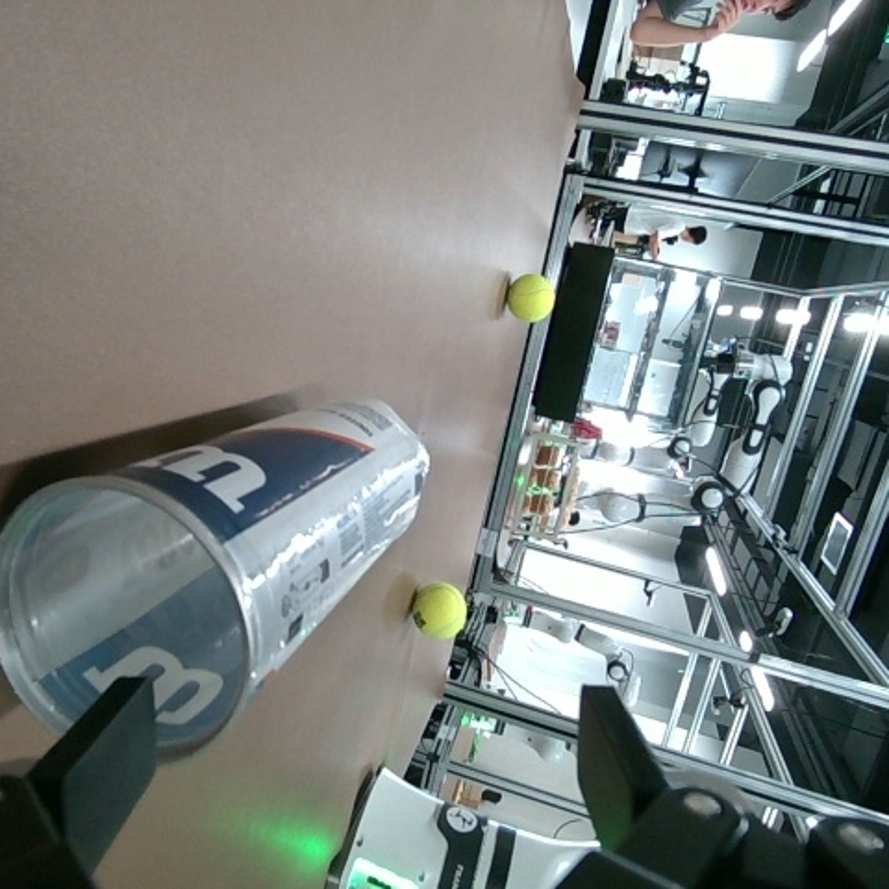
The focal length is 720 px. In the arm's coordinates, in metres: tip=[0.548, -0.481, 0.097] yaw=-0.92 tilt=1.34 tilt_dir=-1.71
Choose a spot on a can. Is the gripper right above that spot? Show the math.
Can: at (182, 569)
Spot straight below the gripper: (6, 606)
Error right in the image ≈ 0.042 m
Error up in the image ≈ -0.039 m, after correcting for the viewing angle (in raw pixels, the point is above the landing spot)
Image right, in the arm's axes = (cos(yaw), sin(yaw)) = (cos(-0.92), sin(-0.92)) = (0.606, -0.796)
Image up, in the arm's axes = (-sin(yaw), cos(yaw)) = (0.796, 0.606)
Move = error right * image right + error up * image up = 0.042 * (0.606, -0.796) + (-0.039) * (0.796, 0.606) = (-0.006, -0.057) m
Target = tip + move = (0.548, -0.481) + (-0.006, -0.057) = (0.542, -0.538) m
Distance to move = sqrt((-0.006)^2 + (-0.057)^2) = 0.057 m
Lined up (within 0.02 m)? 0.057 >= 0.02, so no
